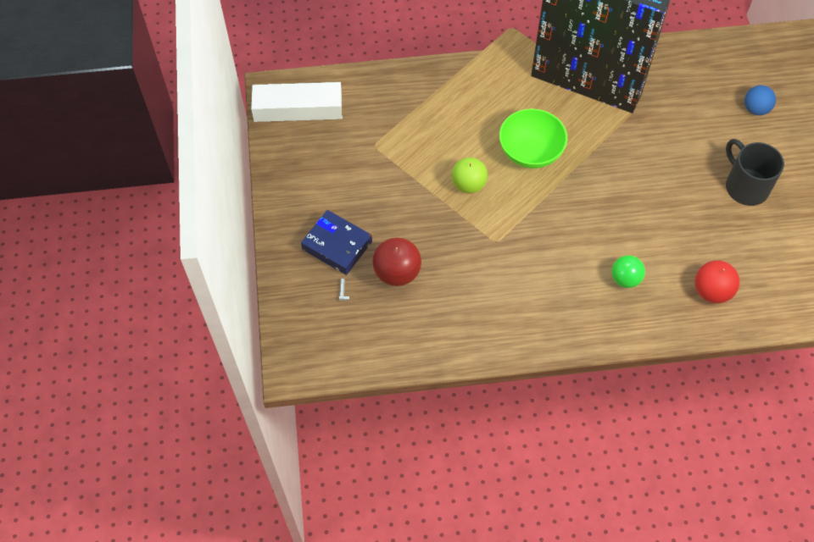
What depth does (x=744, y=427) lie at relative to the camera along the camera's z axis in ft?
8.934

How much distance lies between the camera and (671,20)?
11.020 feet

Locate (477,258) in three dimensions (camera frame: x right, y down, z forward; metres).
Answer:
(0.125, -0.022, 1.882)

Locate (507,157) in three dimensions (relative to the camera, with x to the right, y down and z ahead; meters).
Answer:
(0.187, -0.212, 1.983)

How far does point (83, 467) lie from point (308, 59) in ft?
4.583

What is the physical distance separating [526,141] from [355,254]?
40.2cm

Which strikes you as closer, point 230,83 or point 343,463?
point 230,83

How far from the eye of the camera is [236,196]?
1.835 meters

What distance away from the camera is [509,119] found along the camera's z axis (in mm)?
1969

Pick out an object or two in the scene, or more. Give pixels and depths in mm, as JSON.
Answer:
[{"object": "bowl", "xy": [532, 138], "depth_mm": 1998}, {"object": "ball", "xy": [628, 271], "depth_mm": 1808}]

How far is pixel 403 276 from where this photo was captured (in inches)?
71.03

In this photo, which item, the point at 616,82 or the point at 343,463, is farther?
the point at 343,463

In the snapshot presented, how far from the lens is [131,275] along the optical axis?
9.645ft

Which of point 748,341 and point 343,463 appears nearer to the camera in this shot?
point 748,341

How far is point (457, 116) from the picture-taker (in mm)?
2028

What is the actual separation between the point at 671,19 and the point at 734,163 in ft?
5.241

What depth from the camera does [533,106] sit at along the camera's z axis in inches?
80.25

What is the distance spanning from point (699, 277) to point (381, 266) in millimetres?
539
